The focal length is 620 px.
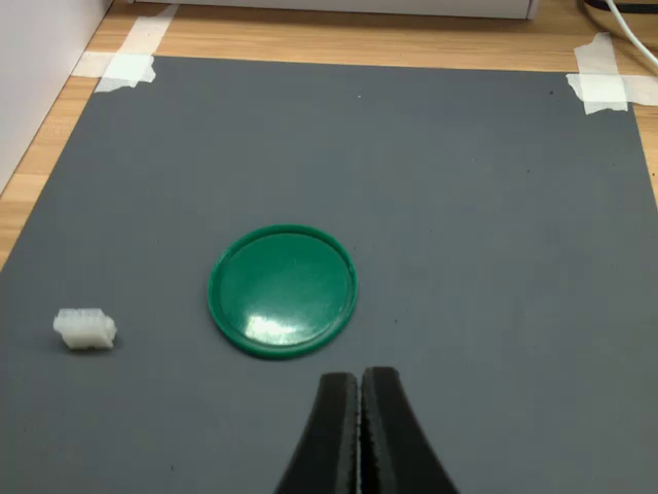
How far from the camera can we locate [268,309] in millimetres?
351

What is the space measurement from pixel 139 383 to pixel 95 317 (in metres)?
0.042

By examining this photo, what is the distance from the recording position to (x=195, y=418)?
1.054 feet

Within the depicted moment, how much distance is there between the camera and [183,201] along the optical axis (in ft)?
1.336

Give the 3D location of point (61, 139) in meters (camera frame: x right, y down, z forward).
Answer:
(-0.191, -0.076, 0.450)

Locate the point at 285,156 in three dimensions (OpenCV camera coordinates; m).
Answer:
(-0.030, -0.061, 0.424)

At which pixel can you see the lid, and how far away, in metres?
(283, 291), 0.358 metres

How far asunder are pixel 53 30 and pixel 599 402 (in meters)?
0.439

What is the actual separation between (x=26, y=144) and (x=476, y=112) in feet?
1.037

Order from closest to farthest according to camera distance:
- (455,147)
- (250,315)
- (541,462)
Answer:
(541,462), (250,315), (455,147)

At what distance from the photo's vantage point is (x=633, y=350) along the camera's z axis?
325 mm

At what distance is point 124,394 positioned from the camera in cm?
33.1

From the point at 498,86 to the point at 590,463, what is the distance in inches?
10.39

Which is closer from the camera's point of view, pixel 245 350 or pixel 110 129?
pixel 245 350

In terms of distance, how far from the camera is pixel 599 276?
0.352 m

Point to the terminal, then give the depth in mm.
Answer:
(83, 328), 333 mm

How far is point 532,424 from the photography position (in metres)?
0.307

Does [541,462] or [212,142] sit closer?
[541,462]

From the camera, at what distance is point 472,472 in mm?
296
